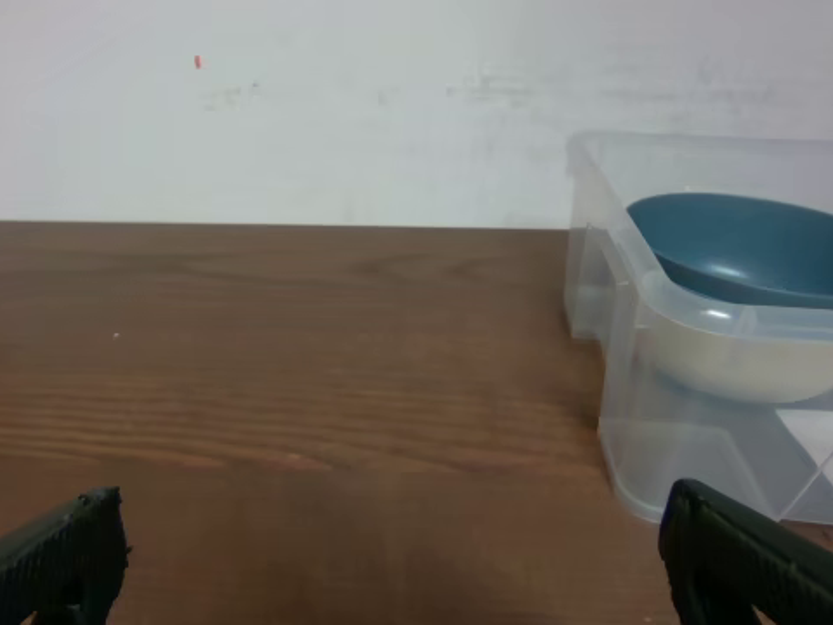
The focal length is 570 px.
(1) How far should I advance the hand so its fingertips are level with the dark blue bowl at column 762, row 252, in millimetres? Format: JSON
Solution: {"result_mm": 329}
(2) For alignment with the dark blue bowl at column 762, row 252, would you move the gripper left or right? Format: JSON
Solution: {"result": "right"}
